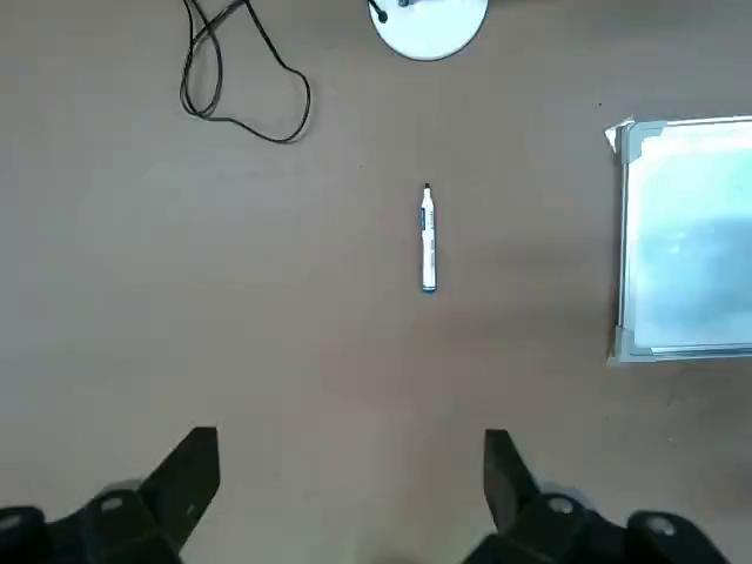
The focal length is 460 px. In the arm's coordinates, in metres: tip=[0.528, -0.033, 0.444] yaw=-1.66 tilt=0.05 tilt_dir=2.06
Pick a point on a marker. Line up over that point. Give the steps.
Marker: pixel (427, 206)
Where the gripper would land: (390, 276)
Offset right in the image ≈ 0.045 m
Offset up in the image ≈ 0.088 m
Image right, in the arm's axes = (cos(yaw), sin(yaw)) = (cos(-1.66), sin(-1.66)) = (-0.089, -0.996)
Image up, in the arm's axes = (-sin(yaw), cos(yaw)) = (0.996, -0.089)
Move = offset right · image right + offset up · image up = 0.045 · (-0.089, -0.996) + 0.088 · (0.996, -0.089) = (0.084, -0.053) m
Target = tip + move = (0.528, -0.033) + (0.084, -0.053) = (0.612, -0.086) m
Distance to move = √(0.084² + (-0.053)²) = 0.099 m
Lined up to begin with (within 0.02 m)? 0.099 ≥ 0.02, so no
